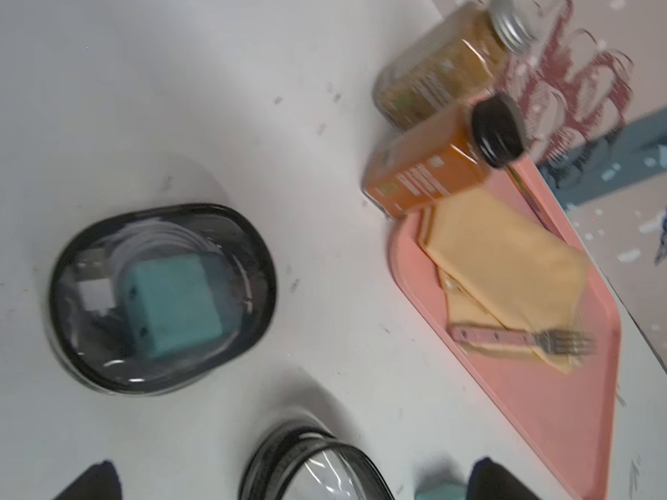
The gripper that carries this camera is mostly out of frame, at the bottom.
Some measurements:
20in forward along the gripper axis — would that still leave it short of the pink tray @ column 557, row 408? No.
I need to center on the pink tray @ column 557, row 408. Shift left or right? right
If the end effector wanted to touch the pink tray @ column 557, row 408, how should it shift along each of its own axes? Right 11.1in, down 8.8in and forward 9.3in.
